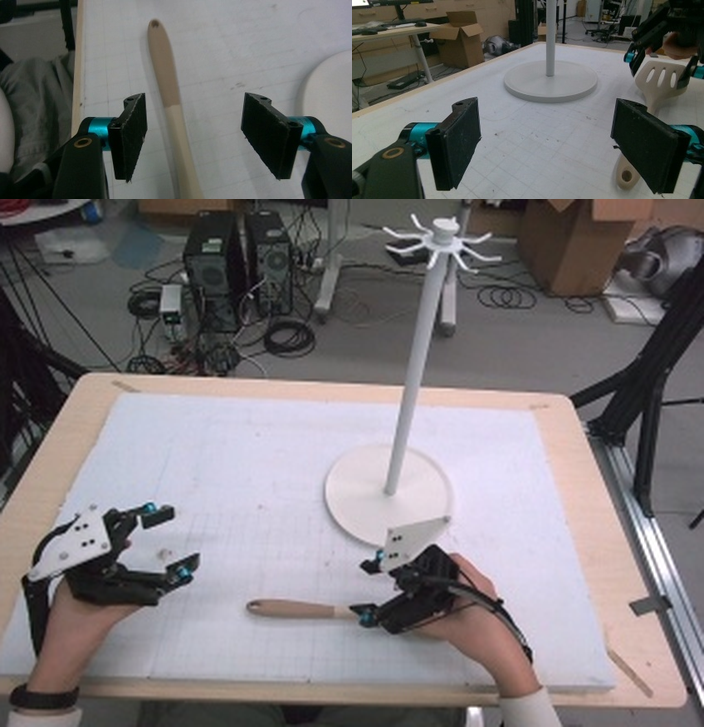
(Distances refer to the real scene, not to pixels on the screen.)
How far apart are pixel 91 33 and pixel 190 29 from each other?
0.405 ft

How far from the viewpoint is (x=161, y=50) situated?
0.197m

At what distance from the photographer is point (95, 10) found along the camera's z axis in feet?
0.803

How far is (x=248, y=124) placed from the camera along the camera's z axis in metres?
0.096

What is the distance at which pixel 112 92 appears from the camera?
0.184 metres

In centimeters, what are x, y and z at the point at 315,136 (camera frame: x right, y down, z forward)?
(5.2, 1.4, 6.7)

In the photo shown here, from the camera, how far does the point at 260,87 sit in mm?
186

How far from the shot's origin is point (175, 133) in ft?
0.532

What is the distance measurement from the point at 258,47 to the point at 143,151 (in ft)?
0.571

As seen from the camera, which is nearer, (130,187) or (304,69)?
(130,187)

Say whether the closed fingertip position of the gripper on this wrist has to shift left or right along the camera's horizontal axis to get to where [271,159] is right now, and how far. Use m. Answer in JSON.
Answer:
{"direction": "right", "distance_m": 0.032}

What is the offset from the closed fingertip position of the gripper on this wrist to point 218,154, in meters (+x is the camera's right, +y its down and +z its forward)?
(0.028, 0.041, 0.043)

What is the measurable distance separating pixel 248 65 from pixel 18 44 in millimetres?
1370

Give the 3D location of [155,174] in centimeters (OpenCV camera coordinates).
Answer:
(-1.7, 6.2, 14.8)

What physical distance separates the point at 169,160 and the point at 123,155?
0.293 ft

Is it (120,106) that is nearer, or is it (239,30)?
(120,106)

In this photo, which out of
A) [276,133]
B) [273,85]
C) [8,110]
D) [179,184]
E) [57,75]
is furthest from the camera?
[57,75]

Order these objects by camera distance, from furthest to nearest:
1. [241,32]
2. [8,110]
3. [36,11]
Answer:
1. [36,11]
2. [8,110]
3. [241,32]

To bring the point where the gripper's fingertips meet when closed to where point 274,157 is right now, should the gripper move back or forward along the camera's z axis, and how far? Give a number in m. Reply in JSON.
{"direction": "back", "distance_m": 0.038}

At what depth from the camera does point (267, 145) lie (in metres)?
0.079

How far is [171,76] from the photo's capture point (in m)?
0.185

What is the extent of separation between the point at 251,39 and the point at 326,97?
0.101m

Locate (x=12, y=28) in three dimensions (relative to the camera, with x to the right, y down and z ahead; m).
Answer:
(-1.023, -0.444, 1.127)

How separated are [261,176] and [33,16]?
156.8 centimetres

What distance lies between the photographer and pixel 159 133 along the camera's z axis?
16.4cm

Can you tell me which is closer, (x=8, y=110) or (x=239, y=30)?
(x=239, y=30)

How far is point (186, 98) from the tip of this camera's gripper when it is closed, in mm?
69
